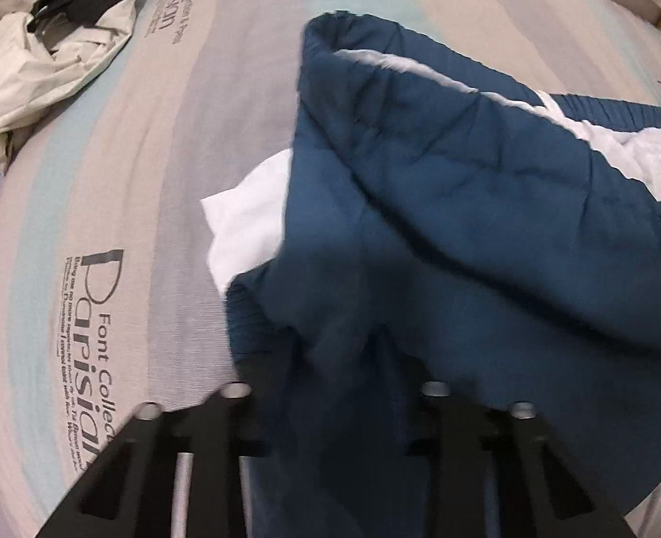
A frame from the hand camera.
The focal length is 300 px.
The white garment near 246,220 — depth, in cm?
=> 15.3
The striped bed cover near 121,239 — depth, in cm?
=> 20.5
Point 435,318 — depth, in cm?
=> 14.1
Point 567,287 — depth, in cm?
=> 12.0
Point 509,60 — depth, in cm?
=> 21.3
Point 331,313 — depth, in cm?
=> 11.8
